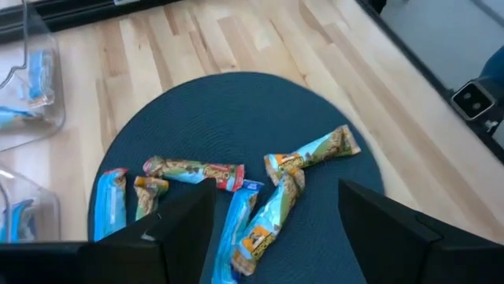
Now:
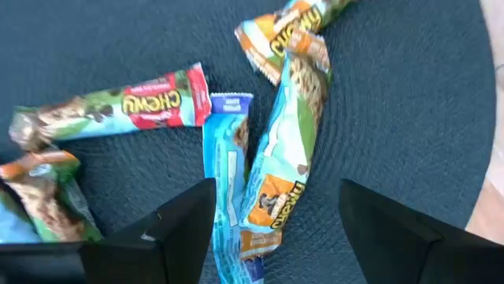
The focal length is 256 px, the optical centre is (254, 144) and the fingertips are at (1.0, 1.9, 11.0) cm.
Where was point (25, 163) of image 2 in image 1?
[146, 180]
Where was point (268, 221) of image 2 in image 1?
[251, 248]
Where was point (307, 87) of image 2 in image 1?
[289, 189]
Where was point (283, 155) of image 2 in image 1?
[269, 218]
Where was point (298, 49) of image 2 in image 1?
[290, 171]
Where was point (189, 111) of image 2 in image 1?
[231, 183]
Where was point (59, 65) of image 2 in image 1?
[179, 145]
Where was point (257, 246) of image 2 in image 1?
[240, 264]
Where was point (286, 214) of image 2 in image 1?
[261, 249]
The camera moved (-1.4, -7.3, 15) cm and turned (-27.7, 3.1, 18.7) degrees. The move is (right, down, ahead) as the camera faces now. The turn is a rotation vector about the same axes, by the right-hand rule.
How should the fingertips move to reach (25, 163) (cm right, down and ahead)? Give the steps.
Match in image 1: (146, 180)
Lens distortion: small
With the camera's turn undone = (146, 180) rotated by (27.7, -3.1, -18.7) degrees = (125, 92)
Parallax in x = 125 - 25 = 100 px
Pixels from centre = 125 - 254 = -129 px
Depth = (focal length * move right - pixels from centre * move ahead) / parallax = (256 * (-1.4) - (-129) * 15) / 100 = (-358.4 - (-1935)) / 100 = 1576.6 / 100 = 15.8 cm
Right of the camera ≈ -14.3 cm
Down from the camera ≈ 1.2 cm
Offset = (right, down, depth) - fingertips = (-14.3, 1.2, 15.8) - (1.0, 1.9, 11.0) = (-15.3, -0.7, 4.8) cm
Between the fingers? no
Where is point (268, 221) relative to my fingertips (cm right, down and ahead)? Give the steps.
Match in image 1: (251, 248)
Lens distortion: small
With the camera's turn undone = (251, 248) rotated by (27.7, -3.1, -18.7) degrees = (250, 119)
Parallax in y = 119 - 221 = -102 px
Pixels from centre = 119 - 144 = -25 px
Depth = (focal length * move down - pixels from centre * move ahead) / parallax = (256 * (-7.3) - (-25) * 15) / (-102) = (-1868.8 - (-375)) / (-102) = -1493.8 / (-102) = 14.6 cm
Right of the camera = (x - centre x) * depth / focal length = (268 - 254) * 14.6 / 256 = 0.8 cm
Down from the camera = (y - centre y) * depth / focal length = (221 - 144) * 14.6 / 256 = 4.4 cm
Offset = (right, down, depth) - fingertips = (0.8, 4.4, 14.6) - (1.0, 1.9, 11.0) = (-0.2, 2.5, 3.6) cm
Between the fingers? no
